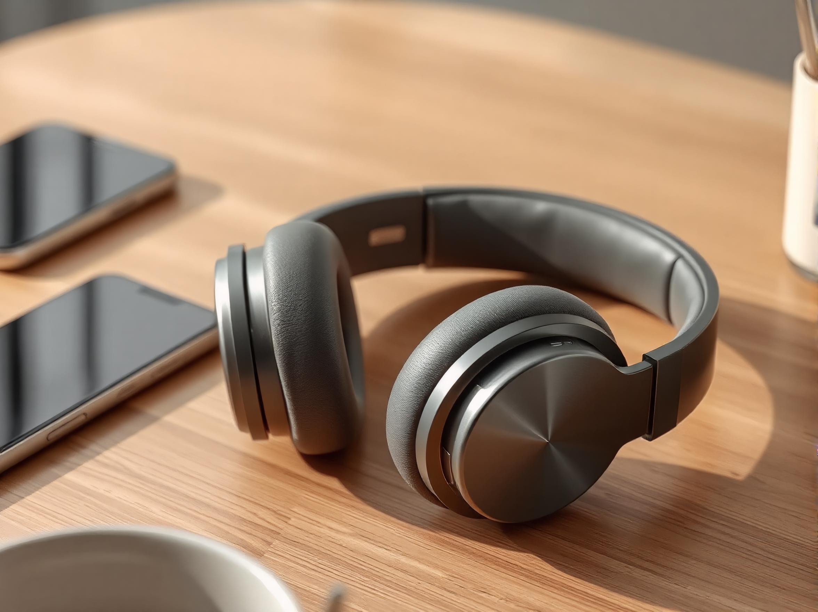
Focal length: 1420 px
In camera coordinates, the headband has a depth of 0.634 meters.
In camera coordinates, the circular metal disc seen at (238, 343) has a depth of 0.516 meters.
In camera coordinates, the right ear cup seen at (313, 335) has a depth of 0.506 meters.
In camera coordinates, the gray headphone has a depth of 0.481 meters.
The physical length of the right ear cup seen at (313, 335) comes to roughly 0.085 meters.
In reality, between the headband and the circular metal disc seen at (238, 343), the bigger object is the headband.
